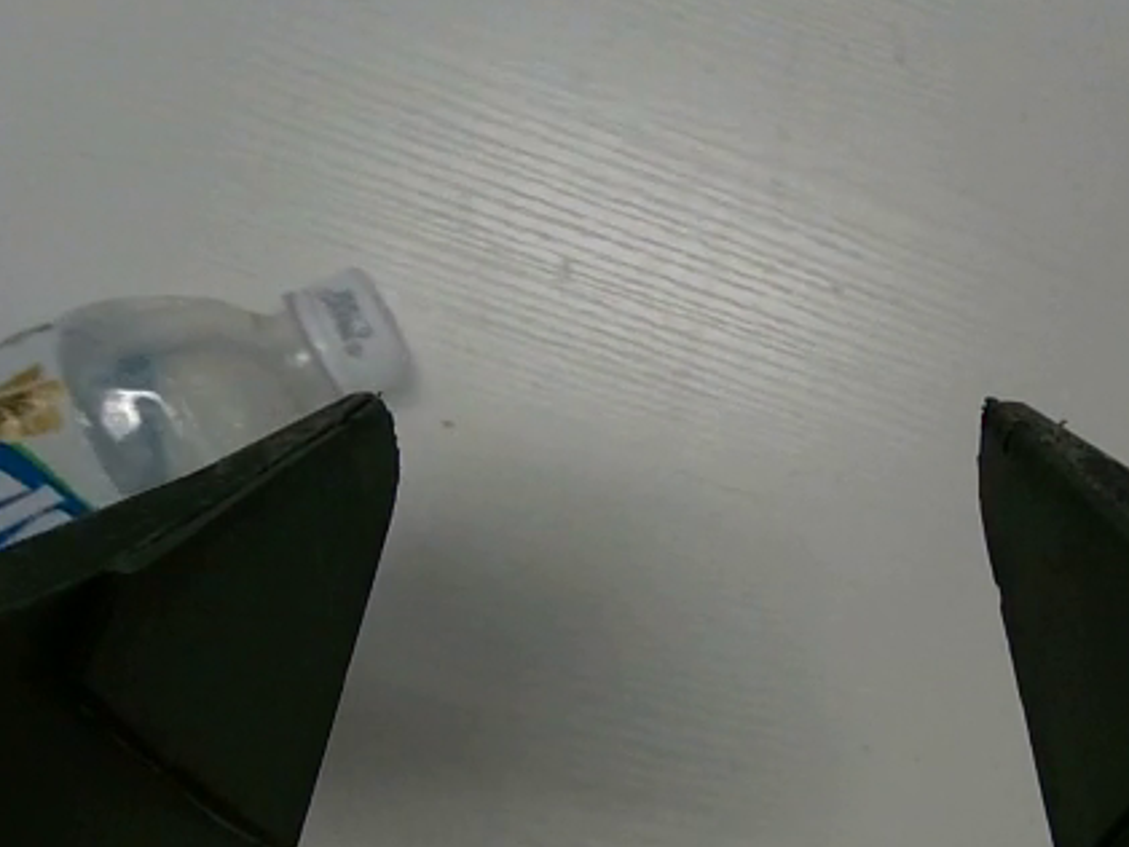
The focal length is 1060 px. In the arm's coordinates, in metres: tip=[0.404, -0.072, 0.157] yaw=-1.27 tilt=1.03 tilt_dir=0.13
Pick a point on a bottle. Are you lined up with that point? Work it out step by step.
Bottle: at (124, 395)
Spot straight below the gripper: (567, 426)
Gap right in the image: about -0.096 m
Gap up in the image: about 0.006 m
Image right, in the arm's axes = (cos(yaw), sin(yaw)) = (cos(-1.27), sin(-1.27)) = (0.296, -0.955)
Image up, in the arm's axes = (-sin(yaw), cos(yaw)) = (0.955, 0.296)
Move = gap right * image right + gap up * image up = -0.096 * (0.296, -0.955) + 0.006 * (0.955, 0.296) = (-0.023, 0.093) m
New position = tip + move = (0.404, -0.072) + (-0.023, 0.093) = (0.381, 0.021) m
Distance to move = sqrt((-0.023)^2 + 0.093^2) = 0.096 m
Lined up (within 0.02 m)? 0.096 >= 0.02, so no
